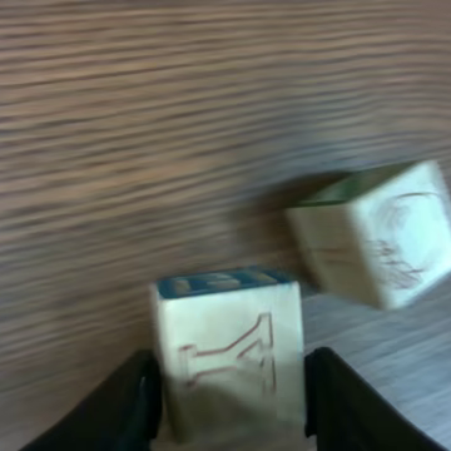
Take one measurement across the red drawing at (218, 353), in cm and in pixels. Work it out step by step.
Physical size ≈ 2.0 cm
Opposite edges: (179, 353), (272, 353)
Size in pixels = 272 − 179 = 93 px
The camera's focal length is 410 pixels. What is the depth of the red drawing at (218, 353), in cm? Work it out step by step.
Distance from the camera = focal length × physical size / size in pixels = 410 × 2.0 / 93 = 8.8 cm
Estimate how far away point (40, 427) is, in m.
0.10
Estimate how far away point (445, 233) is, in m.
0.10
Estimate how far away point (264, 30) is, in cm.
11.9
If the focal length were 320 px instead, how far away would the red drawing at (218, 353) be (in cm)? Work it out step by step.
Distance from the camera = focal length × physical size / size in pixels = 320 × 2.0 / 93 = 6.9 cm
